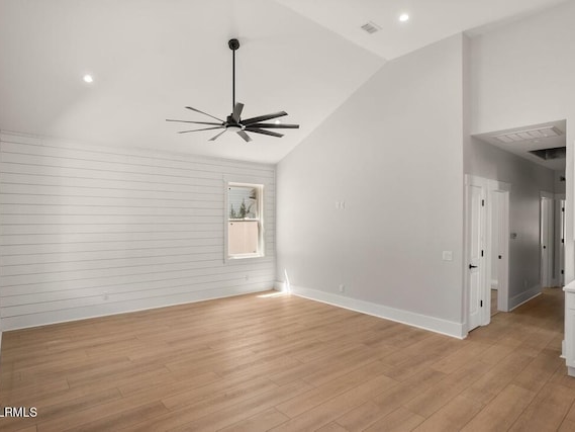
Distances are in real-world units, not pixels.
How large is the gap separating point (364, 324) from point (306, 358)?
63.6 inches

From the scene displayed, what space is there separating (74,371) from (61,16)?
3710 millimetres

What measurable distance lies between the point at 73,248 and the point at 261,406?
13.5 ft

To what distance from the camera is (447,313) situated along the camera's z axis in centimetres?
482

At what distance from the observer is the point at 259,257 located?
7642mm

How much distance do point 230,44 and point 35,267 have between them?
4319 millimetres

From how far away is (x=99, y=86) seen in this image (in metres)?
4.37

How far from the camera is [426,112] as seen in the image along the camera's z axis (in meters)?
5.02

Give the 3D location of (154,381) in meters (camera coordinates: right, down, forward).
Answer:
(-1.35, 1.68, 3.38)

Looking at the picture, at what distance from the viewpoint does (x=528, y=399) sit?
3.13 meters

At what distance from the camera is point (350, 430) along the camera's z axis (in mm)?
2631

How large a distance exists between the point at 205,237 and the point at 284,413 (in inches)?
174

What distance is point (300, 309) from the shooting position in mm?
6176

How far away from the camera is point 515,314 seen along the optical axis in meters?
5.83

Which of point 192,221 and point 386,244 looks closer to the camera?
point 386,244

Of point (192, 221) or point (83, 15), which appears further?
point (192, 221)

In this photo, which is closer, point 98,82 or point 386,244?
point 98,82

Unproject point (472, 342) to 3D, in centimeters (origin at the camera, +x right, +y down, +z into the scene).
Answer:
(244, 167, 453)

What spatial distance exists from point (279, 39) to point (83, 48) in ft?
7.65

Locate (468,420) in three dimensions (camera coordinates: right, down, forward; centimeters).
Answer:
(147, 166, 278)

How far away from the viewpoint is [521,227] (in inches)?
251

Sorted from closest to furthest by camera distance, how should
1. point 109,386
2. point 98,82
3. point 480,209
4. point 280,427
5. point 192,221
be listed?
1. point 280,427
2. point 109,386
3. point 98,82
4. point 480,209
5. point 192,221

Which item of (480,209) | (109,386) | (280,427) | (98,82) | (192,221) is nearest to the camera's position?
(280,427)
